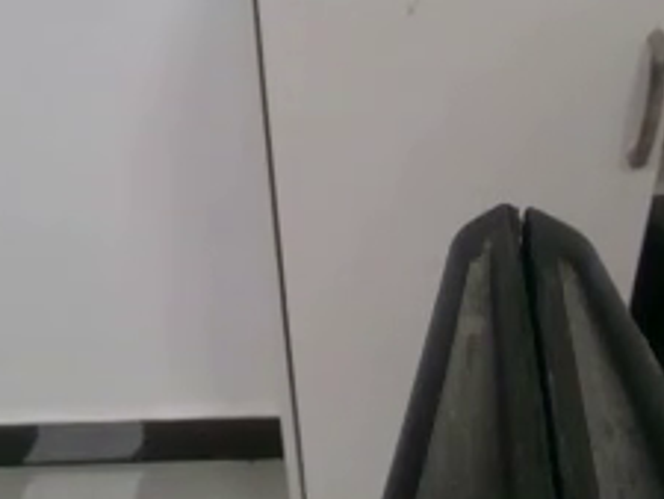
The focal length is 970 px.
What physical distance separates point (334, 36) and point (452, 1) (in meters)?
0.068

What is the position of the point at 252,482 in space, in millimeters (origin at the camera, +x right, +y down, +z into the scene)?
(-90, 274, 1138)

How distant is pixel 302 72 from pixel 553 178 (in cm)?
17.3

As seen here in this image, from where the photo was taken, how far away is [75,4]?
2.677 ft

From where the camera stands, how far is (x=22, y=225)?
96.1 centimetres

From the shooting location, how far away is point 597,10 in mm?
531

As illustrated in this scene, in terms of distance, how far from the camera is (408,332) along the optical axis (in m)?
0.682

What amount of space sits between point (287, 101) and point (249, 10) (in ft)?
0.205

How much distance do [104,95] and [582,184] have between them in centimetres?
45.3

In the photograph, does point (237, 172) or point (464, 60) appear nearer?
point (464, 60)

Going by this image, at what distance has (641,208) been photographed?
0.610 metres

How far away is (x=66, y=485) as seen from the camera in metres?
1.147

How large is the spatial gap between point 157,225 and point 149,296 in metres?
0.095

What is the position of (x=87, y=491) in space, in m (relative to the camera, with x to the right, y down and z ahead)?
(-0.280, 0.281, 1.142)

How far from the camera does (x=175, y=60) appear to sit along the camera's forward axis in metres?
0.847

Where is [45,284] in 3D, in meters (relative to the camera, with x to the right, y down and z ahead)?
(-0.285, 0.036, 1.008)

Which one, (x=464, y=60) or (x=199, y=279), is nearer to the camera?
(x=464, y=60)

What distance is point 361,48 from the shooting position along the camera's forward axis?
546mm

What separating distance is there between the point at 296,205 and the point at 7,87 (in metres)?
0.377

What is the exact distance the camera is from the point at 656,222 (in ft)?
3.002
